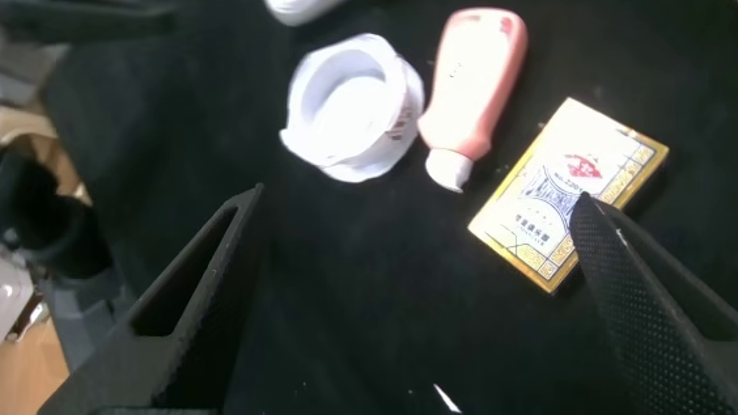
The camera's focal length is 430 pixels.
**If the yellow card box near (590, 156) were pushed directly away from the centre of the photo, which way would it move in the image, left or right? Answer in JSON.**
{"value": "right"}

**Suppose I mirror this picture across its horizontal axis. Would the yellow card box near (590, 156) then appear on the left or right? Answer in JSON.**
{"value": "right"}

